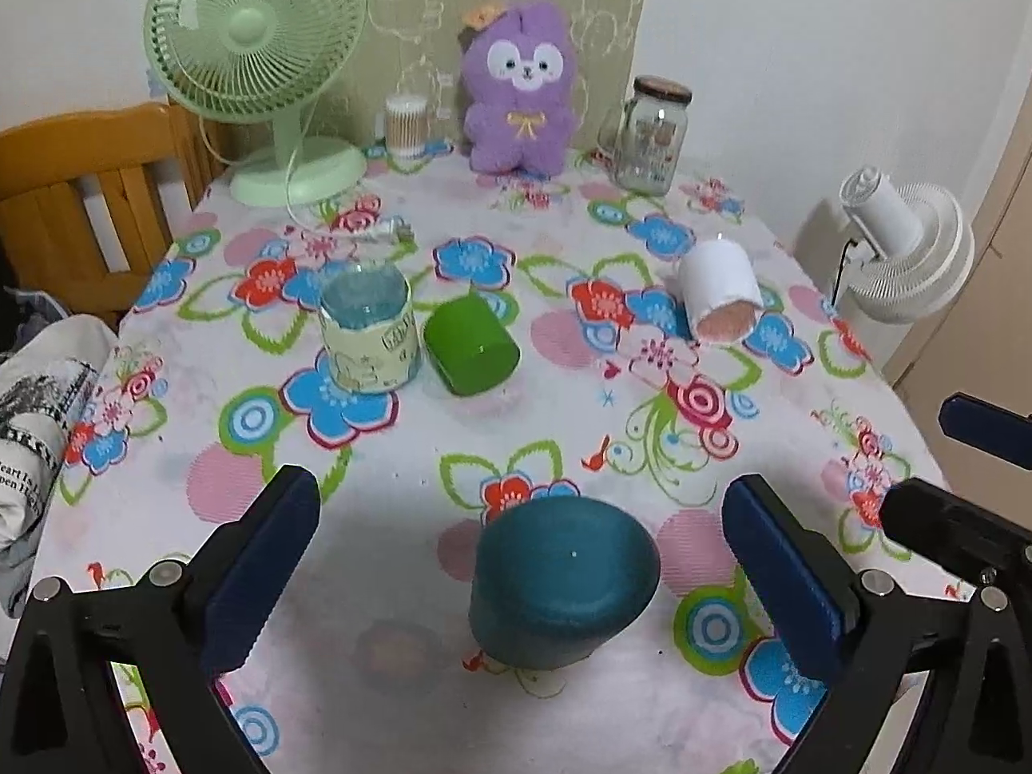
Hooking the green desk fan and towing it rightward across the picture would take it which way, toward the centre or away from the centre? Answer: toward the centre
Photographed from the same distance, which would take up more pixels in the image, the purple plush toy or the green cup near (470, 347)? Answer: the purple plush toy
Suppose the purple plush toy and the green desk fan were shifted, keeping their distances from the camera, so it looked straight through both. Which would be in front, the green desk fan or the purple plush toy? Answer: the green desk fan
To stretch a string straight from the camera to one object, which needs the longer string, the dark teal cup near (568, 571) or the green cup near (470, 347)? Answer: the green cup
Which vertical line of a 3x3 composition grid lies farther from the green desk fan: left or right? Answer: right
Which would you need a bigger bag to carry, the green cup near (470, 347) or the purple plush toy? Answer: the purple plush toy
